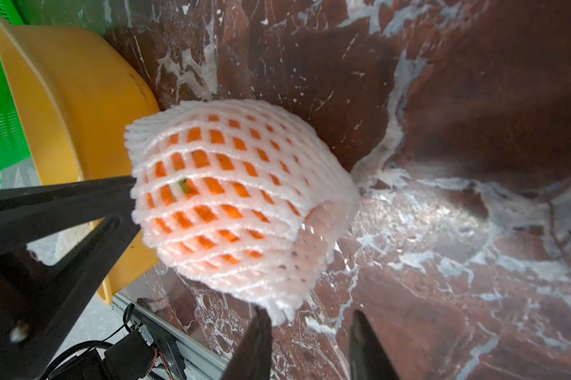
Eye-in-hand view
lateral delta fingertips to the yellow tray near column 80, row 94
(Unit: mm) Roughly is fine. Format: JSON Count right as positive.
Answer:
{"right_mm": -147}
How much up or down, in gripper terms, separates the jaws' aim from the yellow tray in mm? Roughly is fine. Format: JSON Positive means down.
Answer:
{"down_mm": -32}
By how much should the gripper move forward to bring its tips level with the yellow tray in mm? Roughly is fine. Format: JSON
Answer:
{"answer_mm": 124}
